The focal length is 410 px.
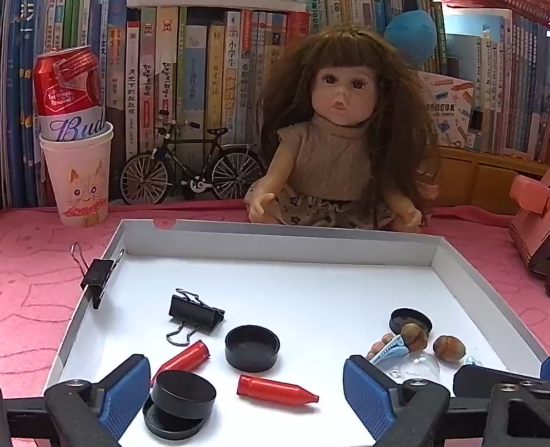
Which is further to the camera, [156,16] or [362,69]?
[156,16]

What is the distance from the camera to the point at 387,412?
0.096 meters

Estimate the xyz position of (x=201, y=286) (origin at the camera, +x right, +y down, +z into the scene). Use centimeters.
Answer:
(-5.8, 5.0, 32.2)

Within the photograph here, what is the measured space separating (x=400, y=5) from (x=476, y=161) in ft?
0.805

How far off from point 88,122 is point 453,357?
1.219ft

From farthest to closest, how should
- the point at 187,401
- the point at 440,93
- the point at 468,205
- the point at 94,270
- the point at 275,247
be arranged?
the point at 468,205 > the point at 440,93 > the point at 275,247 > the point at 94,270 > the point at 187,401

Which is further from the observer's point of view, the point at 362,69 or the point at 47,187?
the point at 47,187

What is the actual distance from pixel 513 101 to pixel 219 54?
0.456m

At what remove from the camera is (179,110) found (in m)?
0.478

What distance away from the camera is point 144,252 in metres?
0.353

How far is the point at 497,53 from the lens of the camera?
1.672 feet

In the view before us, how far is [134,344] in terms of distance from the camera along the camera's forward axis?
9.74 inches

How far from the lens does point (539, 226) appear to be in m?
0.421

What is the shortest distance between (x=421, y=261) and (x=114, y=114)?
0.376 metres

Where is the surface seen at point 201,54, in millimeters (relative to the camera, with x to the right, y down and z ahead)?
(-85, -206, 466)

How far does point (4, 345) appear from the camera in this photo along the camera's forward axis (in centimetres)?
22.8

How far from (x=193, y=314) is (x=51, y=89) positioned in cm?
24.8

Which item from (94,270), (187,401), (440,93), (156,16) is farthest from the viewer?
(440,93)

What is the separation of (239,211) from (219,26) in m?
0.226

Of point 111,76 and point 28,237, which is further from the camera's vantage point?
point 111,76

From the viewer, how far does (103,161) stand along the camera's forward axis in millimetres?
390

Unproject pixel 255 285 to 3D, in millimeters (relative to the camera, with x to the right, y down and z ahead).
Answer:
(-15, 50, 334)

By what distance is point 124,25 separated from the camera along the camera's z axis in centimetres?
41.4
